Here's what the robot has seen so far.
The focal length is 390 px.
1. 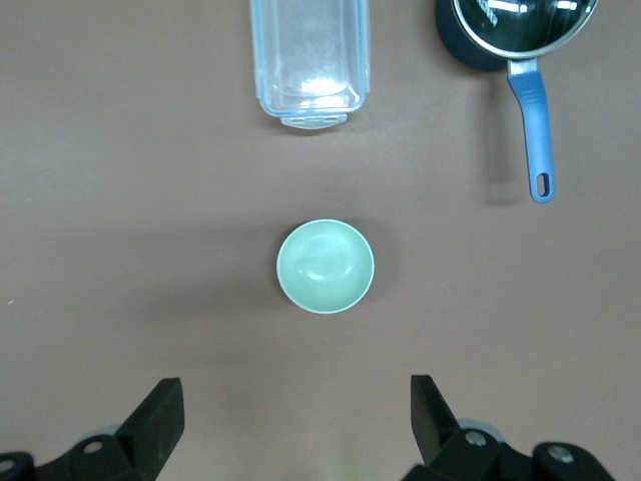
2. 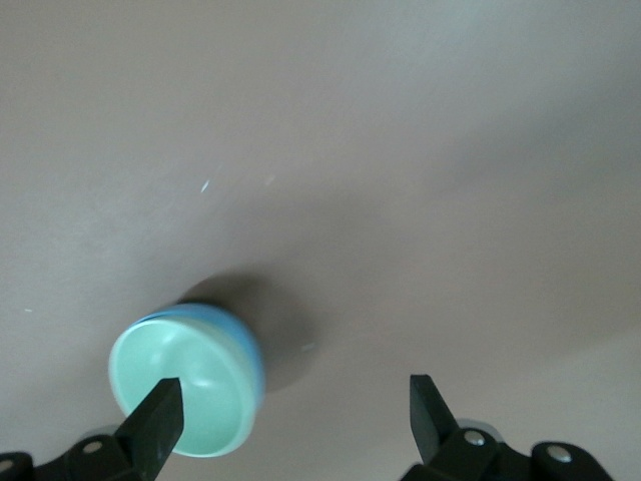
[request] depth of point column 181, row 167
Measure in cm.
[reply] 34
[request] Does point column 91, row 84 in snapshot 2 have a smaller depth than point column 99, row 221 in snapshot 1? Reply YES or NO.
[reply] YES
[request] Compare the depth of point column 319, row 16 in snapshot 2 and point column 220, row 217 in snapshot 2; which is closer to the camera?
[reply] point column 319, row 16 in snapshot 2
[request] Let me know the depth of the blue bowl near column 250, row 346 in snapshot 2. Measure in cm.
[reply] 36
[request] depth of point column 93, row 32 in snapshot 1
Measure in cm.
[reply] 53
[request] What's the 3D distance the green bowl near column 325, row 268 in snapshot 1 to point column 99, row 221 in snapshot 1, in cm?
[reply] 35
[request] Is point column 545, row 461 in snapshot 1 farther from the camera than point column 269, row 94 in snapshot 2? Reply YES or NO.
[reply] NO
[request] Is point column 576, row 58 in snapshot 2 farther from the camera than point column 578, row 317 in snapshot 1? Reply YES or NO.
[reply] NO
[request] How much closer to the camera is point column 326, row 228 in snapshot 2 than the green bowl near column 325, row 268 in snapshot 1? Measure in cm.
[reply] 24
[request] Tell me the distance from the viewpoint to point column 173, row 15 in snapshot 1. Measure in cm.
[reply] 52
